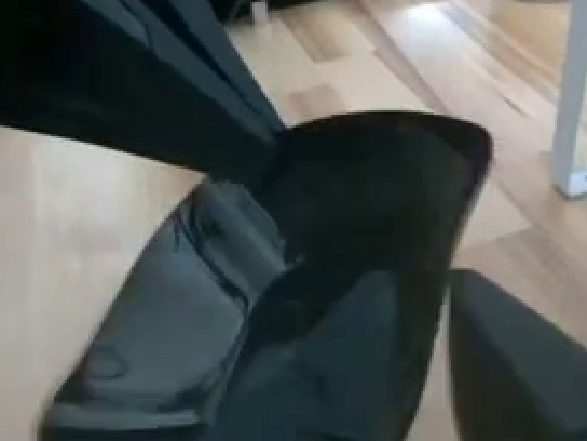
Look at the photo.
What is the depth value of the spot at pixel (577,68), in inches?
I'd estimate 12 in.
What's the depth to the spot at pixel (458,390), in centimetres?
Close to 10 cm.
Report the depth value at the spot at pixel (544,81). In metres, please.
Its depth is about 0.43 m.
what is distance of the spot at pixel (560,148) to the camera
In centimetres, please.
33 cm.
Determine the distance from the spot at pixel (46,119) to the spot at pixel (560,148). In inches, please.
It comes to 10 in.
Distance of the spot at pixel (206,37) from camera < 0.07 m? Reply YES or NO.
NO
